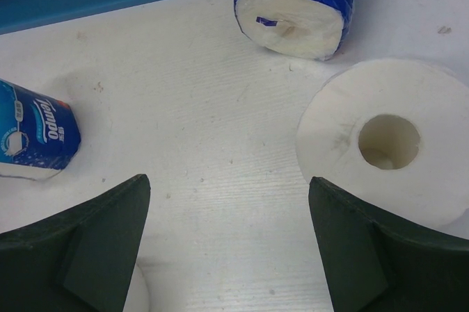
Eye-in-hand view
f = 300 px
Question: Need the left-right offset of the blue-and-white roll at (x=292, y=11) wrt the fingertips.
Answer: right by 2.0 in

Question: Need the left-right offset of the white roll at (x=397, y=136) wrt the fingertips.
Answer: right by 4.6 in

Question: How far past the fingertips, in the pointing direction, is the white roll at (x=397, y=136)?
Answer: about 2.2 in

